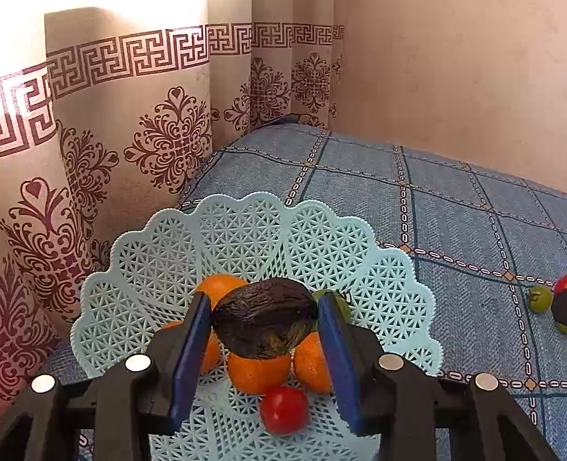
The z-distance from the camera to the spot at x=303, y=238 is 26.2 cm.
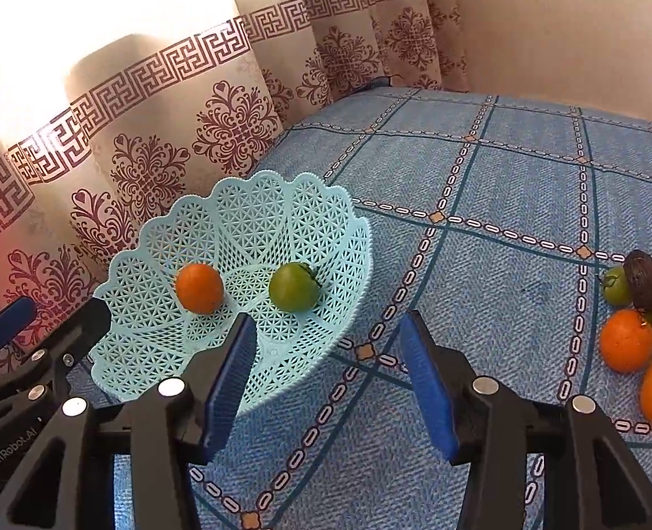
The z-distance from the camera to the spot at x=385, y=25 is 60.4 cm.
